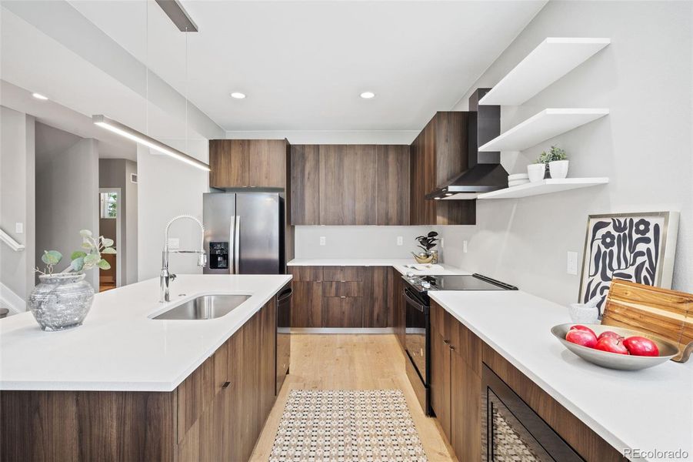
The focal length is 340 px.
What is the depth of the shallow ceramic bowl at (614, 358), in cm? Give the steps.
Endpoints: (550, 331), (677, 353)
Actual span: about 36.9 cm
Span in the image = sqrt((677 - 550)^2 + (353 - 331)^2) = 129 px
Distance from the camera = focal length * actual span / span in the image = 340 * 36.9 / 129 = 97.3 cm
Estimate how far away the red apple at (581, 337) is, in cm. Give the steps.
Endpoints: (566, 334), (597, 340)
Actual span: about 9.9 cm
Span in the image = sqrt((597 - 566)^2 + (340 - 334)^2) = 32 px
Distance from the camera = focal length * actual span / span in the image = 340 * 9.9 / 32 = 105.2 cm
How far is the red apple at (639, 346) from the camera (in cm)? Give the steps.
Endpoints: (623, 345), (658, 347)
Actual span: about 9.9 cm
Span in the image = sqrt((658 - 623)^2 + (347 - 345)^2) = 35 px
Distance from the camera = focal length * actual span / span in the image = 340 * 9.9 / 35 = 96.2 cm
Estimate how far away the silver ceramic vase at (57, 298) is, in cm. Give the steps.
Endpoints: (28, 302), (92, 301)
Actual span: about 24.6 cm
Span in the image = sqrt((92 - 28)^2 + (302 - 301)^2) = 64 px
Distance from the camera = focal length * actual span / span in the image = 340 * 24.6 / 64 = 130.7 cm
